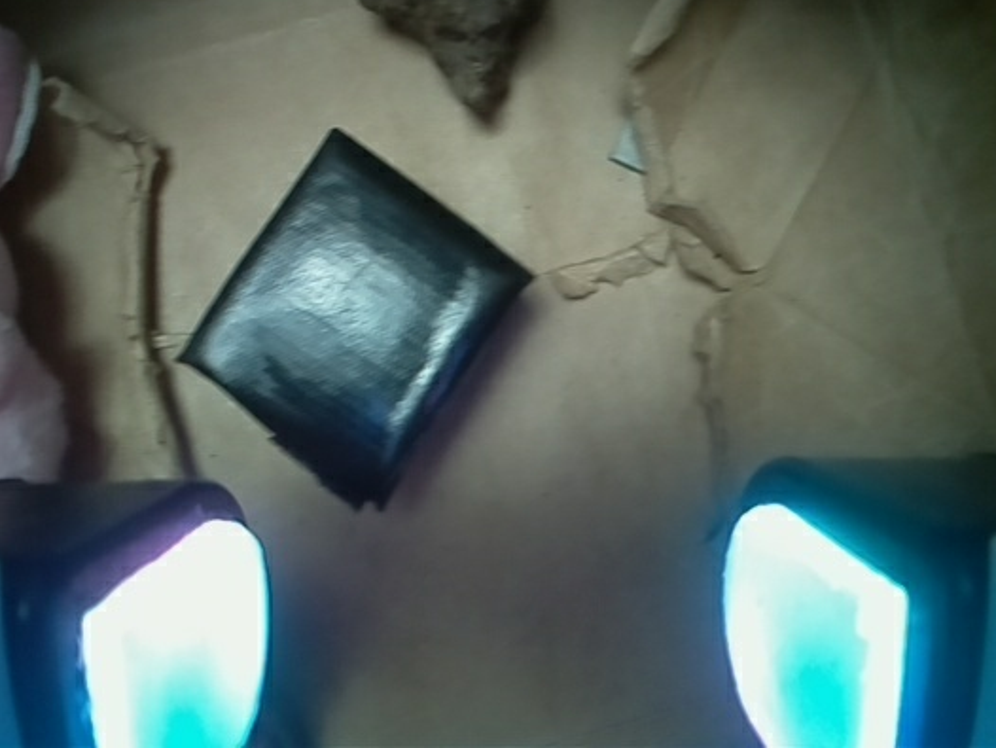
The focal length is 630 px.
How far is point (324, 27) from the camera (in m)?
0.126
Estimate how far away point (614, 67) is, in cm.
12.6
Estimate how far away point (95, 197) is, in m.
0.122
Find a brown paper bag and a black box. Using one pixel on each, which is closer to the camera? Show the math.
Brown paper bag: at (841, 277), depth ≈ 12.1 cm
Black box: at (356, 317), depth ≈ 10.0 cm
Compare the depths: 10.0 < 12.1
Answer: black box
